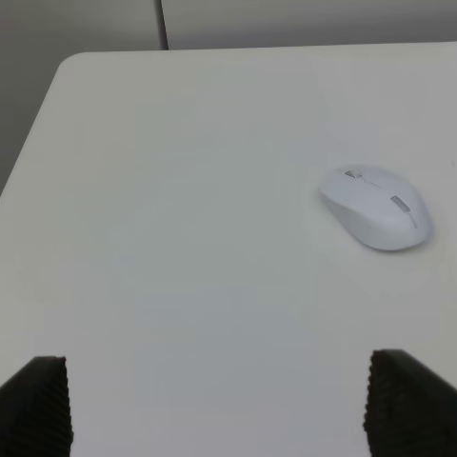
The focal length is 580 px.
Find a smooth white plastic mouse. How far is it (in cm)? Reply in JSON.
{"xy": [377, 205], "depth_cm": 45.0}
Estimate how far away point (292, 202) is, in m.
0.49
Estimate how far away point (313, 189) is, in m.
0.50
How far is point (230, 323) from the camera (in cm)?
42.2
